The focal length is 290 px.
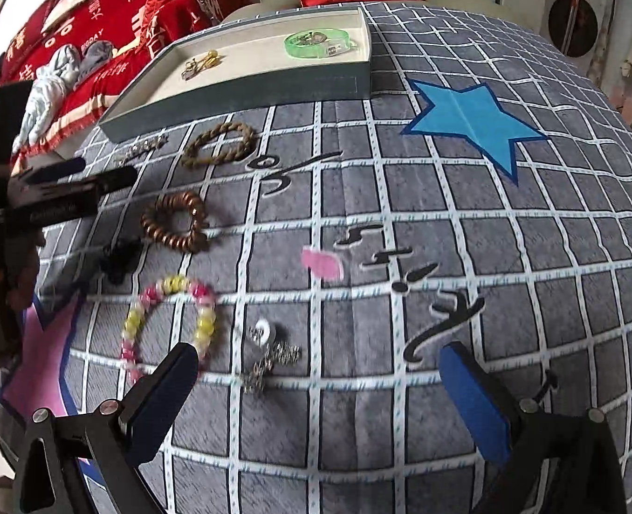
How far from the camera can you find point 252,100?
21.3cm

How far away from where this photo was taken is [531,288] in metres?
0.12

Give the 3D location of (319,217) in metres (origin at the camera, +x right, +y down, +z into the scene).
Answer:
(0.002, -0.022, 0.159)

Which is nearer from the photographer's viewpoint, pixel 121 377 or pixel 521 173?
pixel 121 377

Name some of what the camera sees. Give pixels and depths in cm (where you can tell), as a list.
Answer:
- grey checked cloth (419, 234): 14.4 cm
- brown coil hair tie (175, 221)
- small silver chain charm (269, 350)
- braided tan bracelet (220, 143)
- silver star hair clip (140, 149): 23.1 cm
- green bangle (318, 44)

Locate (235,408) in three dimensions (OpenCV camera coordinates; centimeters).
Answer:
(-3.8, 7.1, 11.8)

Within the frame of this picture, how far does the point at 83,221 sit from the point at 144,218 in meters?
0.12

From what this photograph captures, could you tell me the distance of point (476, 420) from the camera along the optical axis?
0.230 feet

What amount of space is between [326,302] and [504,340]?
90 millimetres

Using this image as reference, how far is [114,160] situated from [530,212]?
0.37 m

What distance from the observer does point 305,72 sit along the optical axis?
0.19 metres

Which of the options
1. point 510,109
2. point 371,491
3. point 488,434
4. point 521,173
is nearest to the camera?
point 488,434

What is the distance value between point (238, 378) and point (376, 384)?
64 mm

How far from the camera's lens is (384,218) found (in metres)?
0.15

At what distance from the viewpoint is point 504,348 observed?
0.11 meters

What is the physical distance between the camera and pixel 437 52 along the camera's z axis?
0.24m

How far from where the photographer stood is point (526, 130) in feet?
0.57

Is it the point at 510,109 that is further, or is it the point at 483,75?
the point at 483,75
